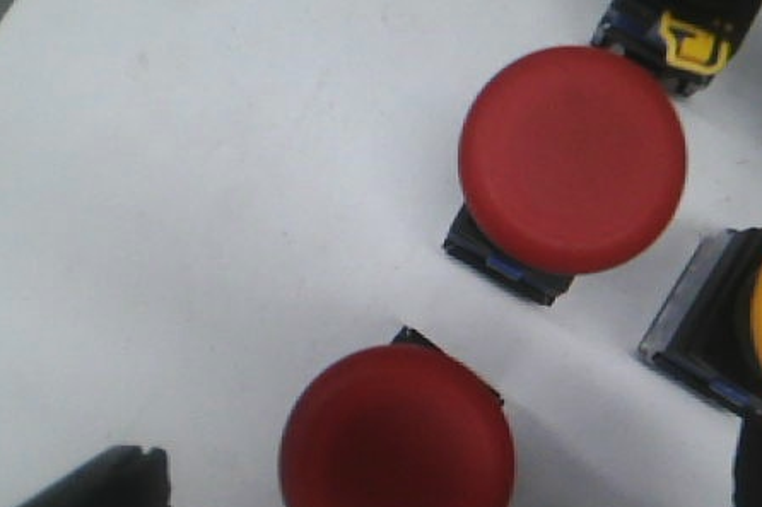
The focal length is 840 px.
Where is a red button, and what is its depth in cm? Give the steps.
Position in the image: (573, 137)
Edges: (572, 46), (572, 273)
Size in the image = 273 − 46 = 227 px
Real size ≈ 3.8 cm
Depth = focal length × real size ÷ size in the image = 840 × 3.8 ÷ 227 = 14.1 cm
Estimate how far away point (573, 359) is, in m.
0.214
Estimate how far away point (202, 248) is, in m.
0.212
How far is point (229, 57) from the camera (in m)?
0.215
